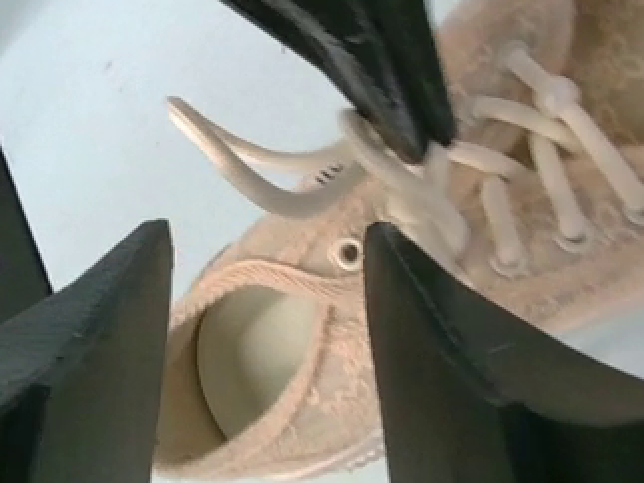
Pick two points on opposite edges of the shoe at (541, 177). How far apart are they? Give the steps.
Real size ≈ 8.5 cm
Edges: (459, 7), (609, 316)
Size in the image = √((609 − 459)² + (316 − 7)²) = 343 px
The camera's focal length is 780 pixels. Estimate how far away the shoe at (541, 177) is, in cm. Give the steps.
Distance from the camera = focal length × real size ÷ size in the image = 780 × 8.5 ÷ 343 = 19.3 cm
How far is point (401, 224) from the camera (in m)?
0.17
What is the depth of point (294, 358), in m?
0.24
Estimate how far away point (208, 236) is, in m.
0.33
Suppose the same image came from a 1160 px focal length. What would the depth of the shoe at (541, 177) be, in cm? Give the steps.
Distance from the camera = focal length × real size ÷ size in the image = 1160 × 8.5 ÷ 343 = 28.7 cm
